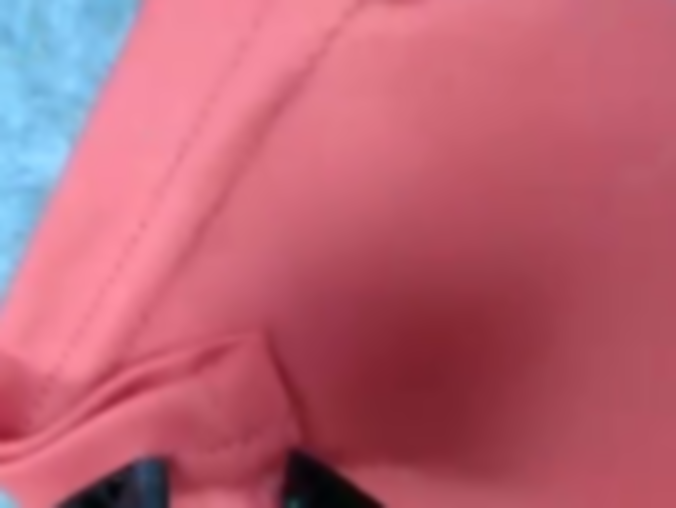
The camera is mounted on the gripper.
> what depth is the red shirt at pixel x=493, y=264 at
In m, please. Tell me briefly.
Looks like 0.126 m.
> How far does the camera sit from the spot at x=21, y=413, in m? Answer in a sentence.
The camera is 0.125 m from the spot at x=21, y=413.
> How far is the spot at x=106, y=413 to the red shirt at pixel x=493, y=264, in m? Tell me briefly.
~0.056 m
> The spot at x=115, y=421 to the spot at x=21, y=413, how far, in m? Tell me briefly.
0.014 m or so.
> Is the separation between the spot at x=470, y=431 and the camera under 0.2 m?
Yep.
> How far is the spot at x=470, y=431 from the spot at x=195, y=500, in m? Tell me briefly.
Close to 0.042 m.
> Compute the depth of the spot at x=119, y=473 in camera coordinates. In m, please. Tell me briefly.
Around 0.121 m.
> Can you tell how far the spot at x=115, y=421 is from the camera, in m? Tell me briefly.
Depth: 0.126 m.
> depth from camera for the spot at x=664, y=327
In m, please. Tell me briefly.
0.134 m or so.
